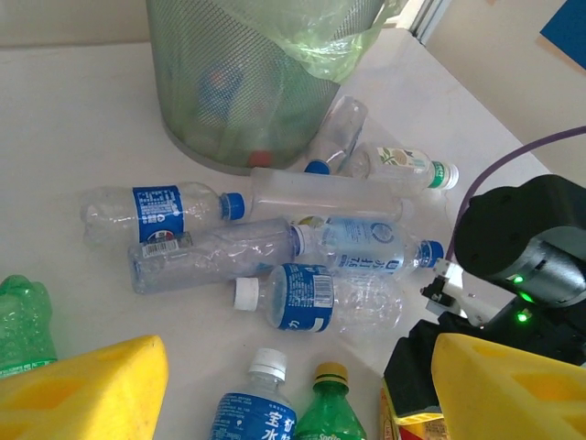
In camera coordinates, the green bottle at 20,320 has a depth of 259 mm.
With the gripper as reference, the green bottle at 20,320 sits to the left.
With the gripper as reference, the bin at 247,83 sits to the left.
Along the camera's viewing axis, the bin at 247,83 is 334 mm out.
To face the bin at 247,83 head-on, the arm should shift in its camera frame up.
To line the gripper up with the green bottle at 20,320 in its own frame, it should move 201 mm to the left and 107 mm down.
